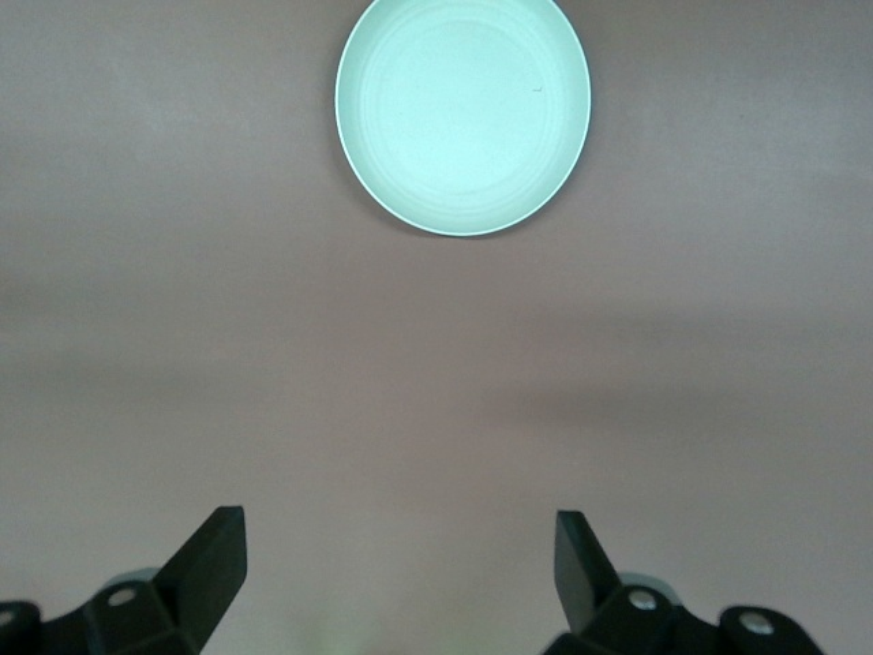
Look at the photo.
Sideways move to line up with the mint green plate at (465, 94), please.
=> 3.8 centimeters to the right
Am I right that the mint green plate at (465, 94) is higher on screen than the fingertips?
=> yes
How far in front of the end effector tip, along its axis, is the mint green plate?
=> 34.9 centimeters
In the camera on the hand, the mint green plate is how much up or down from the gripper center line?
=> 23.7 centimeters up
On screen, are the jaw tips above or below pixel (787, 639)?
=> above
